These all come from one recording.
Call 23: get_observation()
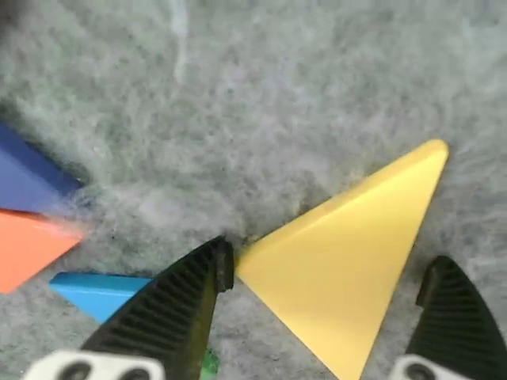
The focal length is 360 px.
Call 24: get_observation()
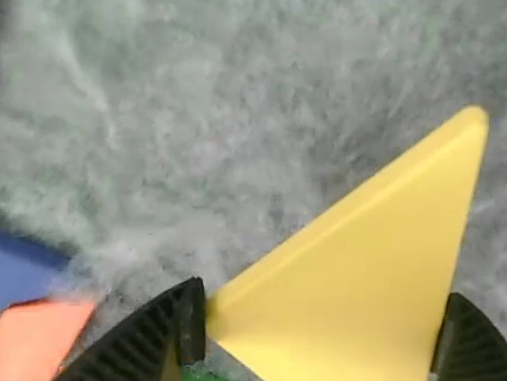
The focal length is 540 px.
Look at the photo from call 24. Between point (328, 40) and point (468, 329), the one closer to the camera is point (468, 329).
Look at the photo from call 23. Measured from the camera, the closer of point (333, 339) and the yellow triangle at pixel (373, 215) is the yellow triangle at pixel (373, 215).
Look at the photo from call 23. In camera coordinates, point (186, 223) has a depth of 0.12m.
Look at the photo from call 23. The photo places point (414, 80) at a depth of 0.09m.
